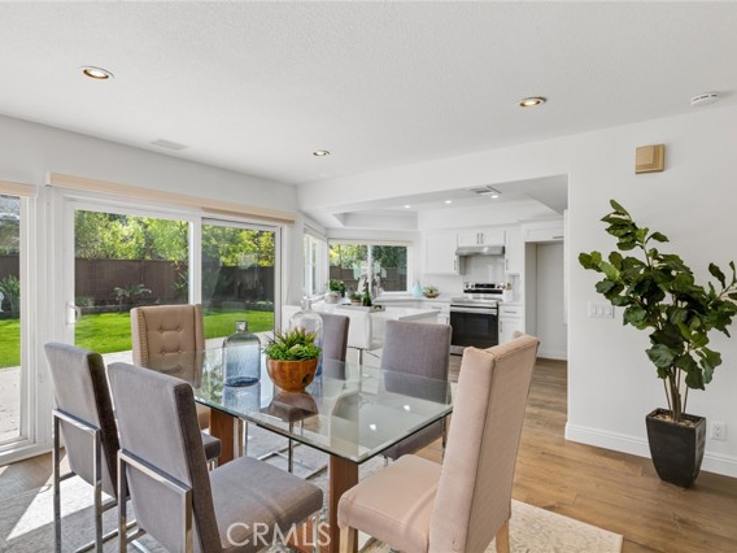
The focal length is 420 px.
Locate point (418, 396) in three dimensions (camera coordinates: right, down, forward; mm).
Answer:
(252, 609, 2147)

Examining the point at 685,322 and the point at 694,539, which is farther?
the point at 685,322

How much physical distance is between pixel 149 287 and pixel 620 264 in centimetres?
376

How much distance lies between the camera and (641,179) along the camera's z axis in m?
3.07

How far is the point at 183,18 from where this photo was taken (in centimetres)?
176

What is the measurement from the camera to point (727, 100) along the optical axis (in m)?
2.68

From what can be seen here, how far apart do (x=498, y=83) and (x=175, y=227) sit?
3095 mm

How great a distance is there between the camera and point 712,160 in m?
2.85

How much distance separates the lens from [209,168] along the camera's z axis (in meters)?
4.17

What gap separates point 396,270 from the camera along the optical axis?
7396mm

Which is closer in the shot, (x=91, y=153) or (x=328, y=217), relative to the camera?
(x=91, y=153)

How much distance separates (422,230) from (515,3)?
5503 millimetres

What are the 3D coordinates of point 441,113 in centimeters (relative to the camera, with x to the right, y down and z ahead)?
(49, -110, 285)

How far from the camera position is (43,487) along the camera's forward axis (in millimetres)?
2522

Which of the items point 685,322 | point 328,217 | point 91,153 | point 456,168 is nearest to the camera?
point 685,322

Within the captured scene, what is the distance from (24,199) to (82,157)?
510mm

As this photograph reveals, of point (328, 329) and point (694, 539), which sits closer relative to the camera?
point (694, 539)

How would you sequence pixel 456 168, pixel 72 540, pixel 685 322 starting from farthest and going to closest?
pixel 456 168 > pixel 685 322 > pixel 72 540

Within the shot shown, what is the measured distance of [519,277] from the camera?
633 cm

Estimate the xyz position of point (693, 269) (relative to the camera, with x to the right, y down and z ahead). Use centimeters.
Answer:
(220, -5, 292)

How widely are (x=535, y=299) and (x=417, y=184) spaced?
3.34 m

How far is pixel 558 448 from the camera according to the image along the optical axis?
126 inches

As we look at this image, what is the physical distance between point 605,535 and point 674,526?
0.42 metres
